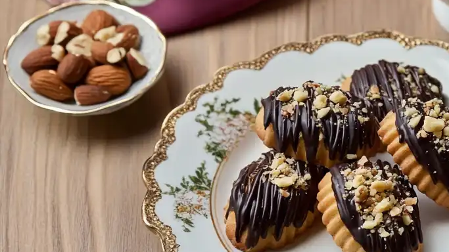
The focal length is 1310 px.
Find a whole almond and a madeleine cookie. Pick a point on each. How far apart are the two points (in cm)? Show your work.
Whole almond: pixel (110, 79), depth ≈ 66.7 cm
Madeleine cookie: pixel (317, 124), depth ≈ 61.7 cm
Offset in the image plane ≈ 10.9 cm
Depth offset = 66.7 - 61.7 = 5.0 cm
Straight-line distance = √(offset in the image plane² + depth offset²) = √(10.9² + 5.0²) = 12.0 cm
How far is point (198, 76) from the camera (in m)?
0.699
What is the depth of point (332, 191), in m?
0.598
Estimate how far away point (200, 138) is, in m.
0.642
